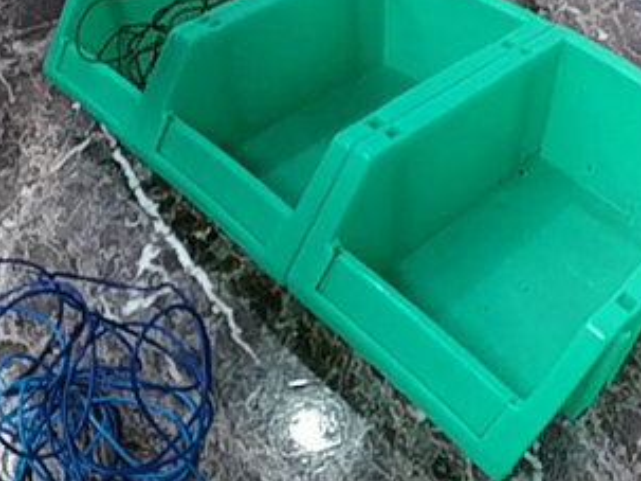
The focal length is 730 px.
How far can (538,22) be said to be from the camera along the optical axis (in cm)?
33.9

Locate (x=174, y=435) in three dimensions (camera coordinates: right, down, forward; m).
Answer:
(-0.060, 0.080, 0.286)

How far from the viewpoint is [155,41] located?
45.6cm

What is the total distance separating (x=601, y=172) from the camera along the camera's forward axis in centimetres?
35.3

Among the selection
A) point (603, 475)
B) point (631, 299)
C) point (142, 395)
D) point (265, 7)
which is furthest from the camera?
point (265, 7)

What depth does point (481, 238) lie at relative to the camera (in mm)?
345

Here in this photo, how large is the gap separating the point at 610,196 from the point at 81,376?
0.272 m

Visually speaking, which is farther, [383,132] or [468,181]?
[468,181]

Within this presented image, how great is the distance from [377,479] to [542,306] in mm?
112

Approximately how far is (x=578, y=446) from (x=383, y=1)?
267 mm

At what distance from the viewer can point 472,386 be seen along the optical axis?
250mm

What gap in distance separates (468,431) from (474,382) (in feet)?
0.057

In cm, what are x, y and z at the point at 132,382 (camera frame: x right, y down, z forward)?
(-8.2, 6.1, 30.4)

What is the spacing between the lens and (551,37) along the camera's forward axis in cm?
32.8

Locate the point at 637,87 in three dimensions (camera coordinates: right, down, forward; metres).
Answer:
(0.145, -0.072, 0.308)

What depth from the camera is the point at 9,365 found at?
1.030ft

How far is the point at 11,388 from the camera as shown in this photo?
0.286 m

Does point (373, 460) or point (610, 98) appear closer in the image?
point (373, 460)

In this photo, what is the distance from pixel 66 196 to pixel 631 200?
0.302 metres

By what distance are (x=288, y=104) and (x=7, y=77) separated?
0.221 m

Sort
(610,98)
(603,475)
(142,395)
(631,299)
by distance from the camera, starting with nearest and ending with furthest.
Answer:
1. (631,299)
2. (603,475)
3. (142,395)
4. (610,98)

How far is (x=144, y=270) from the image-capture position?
34.8 centimetres

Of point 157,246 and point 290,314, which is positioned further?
point 157,246
